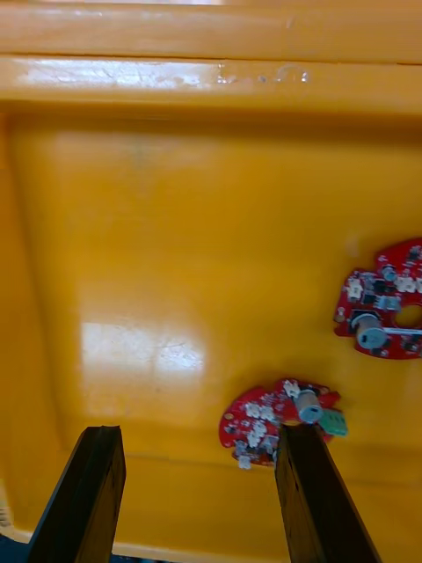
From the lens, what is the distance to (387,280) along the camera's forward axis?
0.19 metres

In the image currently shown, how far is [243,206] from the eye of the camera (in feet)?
0.66

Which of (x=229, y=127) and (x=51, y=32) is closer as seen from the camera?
(x=51, y=32)

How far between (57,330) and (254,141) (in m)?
0.19

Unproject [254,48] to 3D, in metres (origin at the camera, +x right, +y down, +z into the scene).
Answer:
(0.018, -0.078, 0.118)

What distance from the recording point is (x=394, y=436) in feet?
0.86

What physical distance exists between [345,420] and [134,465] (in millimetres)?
179

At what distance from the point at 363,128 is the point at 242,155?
0.206 feet

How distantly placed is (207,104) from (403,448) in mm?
287

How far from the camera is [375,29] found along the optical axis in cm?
11.2

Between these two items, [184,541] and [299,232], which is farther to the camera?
[184,541]

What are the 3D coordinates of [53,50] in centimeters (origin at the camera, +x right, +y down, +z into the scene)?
(-5.5, -8.1, 12.5)

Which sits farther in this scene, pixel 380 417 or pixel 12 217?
pixel 380 417

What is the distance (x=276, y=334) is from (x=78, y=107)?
0.578ft

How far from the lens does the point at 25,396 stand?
24.4 cm

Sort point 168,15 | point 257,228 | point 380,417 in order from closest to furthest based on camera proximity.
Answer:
point 168,15 < point 257,228 < point 380,417

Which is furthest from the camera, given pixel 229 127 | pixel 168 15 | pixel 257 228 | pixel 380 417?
pixel 380 417

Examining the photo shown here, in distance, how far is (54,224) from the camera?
218 millimetres

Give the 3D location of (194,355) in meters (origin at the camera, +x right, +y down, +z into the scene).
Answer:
(-0.006, 0.060, 0.249)

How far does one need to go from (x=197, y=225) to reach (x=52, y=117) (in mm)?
101

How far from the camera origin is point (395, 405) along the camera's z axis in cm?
25.0

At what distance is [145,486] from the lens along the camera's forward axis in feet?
0.93

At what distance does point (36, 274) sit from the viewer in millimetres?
234
